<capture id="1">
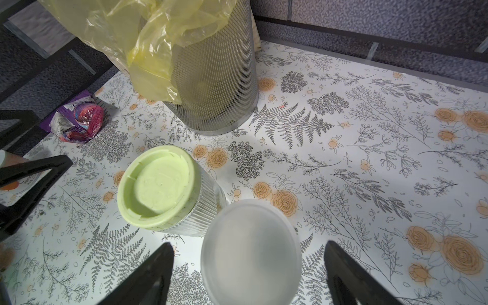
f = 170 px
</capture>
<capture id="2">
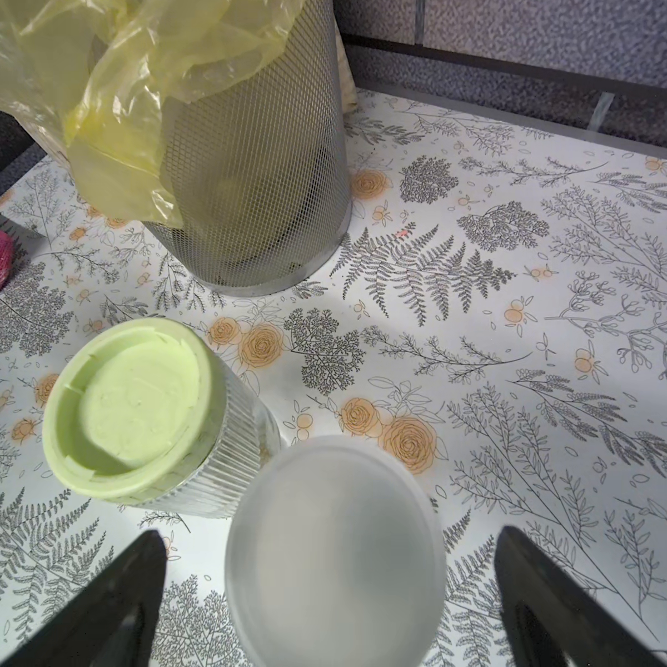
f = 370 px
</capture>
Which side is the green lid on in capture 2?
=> Left
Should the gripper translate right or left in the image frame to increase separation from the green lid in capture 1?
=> Right
